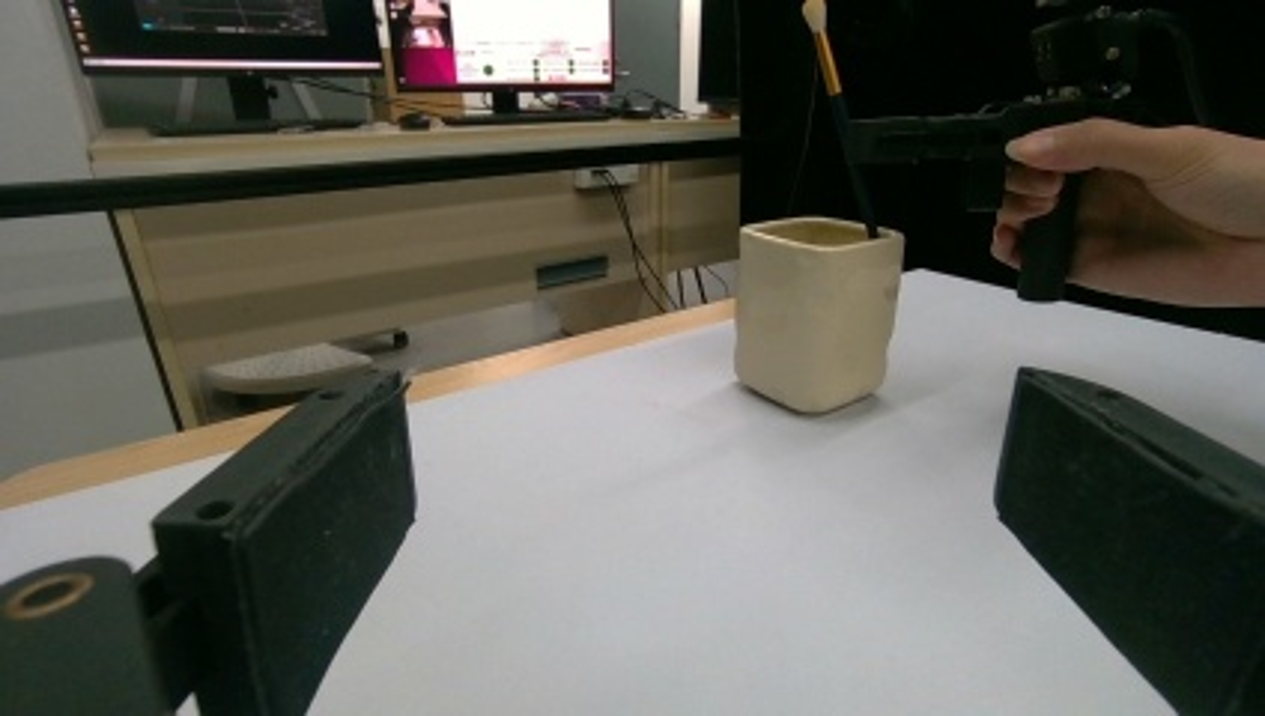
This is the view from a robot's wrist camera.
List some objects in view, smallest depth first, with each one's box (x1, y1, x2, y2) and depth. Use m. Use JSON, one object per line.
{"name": "wooden desk", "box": [0, 271, 1265, 716], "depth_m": 0.308}
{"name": "beige ceramic cup", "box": [734, 218, 904, 412], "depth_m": 0.367}
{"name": "wooden desk", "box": [0, 298, 734, 510], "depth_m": 0.431}
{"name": "wooden desk", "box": [92, 122, 740, 427], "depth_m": 1.261}
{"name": "computer monitor", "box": [385, 0, 615, 113], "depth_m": 1.685}
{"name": "computer monitor", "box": [698, 0, 740, 113], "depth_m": 2.155}

